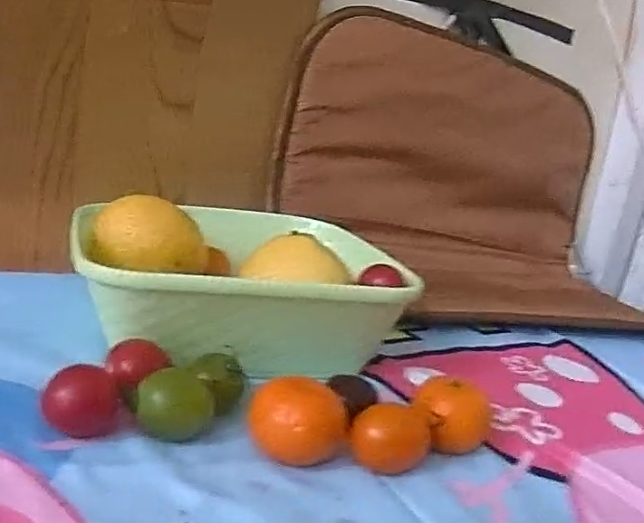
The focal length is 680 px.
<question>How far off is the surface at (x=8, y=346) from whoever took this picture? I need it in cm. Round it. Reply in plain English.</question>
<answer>31 centimetres.</answer>
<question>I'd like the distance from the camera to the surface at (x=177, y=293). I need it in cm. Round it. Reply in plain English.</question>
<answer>About 29 centimetres from the camera.</answer>
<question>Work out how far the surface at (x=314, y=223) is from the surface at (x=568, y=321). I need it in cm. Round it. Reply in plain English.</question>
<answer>Estimated: 21 centimetres.</answer>
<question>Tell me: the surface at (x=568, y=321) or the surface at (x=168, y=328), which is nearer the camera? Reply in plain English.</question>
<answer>The surface at (x=168, y=328).</answer>
